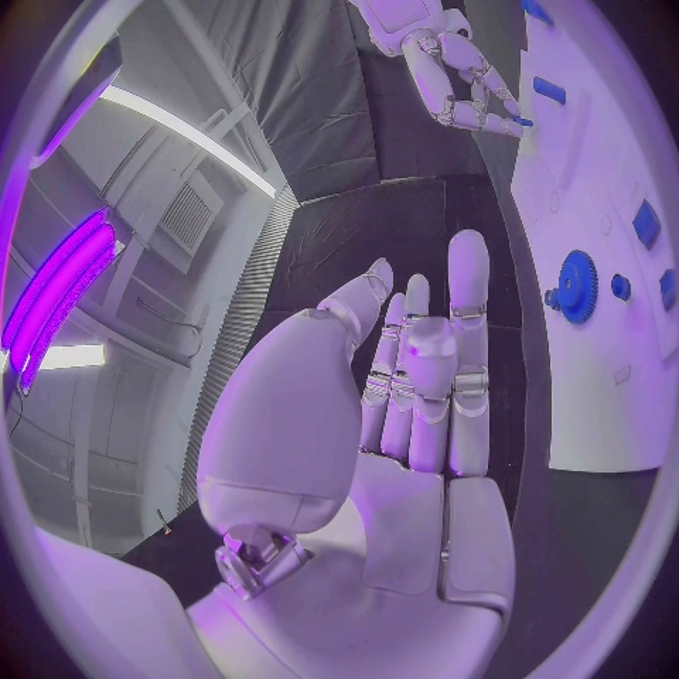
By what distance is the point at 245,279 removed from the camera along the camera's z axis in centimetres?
140.6

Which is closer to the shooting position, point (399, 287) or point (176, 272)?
point (399, 287)

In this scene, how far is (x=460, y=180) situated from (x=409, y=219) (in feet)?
1.407

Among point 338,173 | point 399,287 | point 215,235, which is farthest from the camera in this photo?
point 215,235

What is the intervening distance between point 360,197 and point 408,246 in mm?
506

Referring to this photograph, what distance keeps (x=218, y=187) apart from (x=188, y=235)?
0.578 metres

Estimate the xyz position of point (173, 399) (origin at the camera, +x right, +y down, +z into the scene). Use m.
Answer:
(-1.374, 0.380, 1.180)

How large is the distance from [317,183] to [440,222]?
0.887m

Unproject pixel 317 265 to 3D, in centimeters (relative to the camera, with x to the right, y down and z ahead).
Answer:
(-14.4, -35.1, 107.0)

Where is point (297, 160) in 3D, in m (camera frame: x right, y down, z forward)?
(-0.312, -1.006, 1.099)

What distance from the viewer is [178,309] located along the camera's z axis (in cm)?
129.2

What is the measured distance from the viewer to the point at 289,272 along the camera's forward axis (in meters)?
1.156

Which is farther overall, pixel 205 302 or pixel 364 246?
pixel 205 302

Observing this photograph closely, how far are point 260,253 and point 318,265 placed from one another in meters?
0.676

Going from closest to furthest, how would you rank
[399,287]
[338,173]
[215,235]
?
1. [399,287]
2. [338,173]
3. [215,235]

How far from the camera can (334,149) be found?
100.1 centimetres

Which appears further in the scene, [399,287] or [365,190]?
[365,190]

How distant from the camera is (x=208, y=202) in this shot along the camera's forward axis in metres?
1.355

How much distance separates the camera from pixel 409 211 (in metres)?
0.940

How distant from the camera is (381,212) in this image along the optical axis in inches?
39.99

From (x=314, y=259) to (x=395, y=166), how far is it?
2.329ft

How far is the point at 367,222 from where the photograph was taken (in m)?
1.031

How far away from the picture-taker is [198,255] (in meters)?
1.420
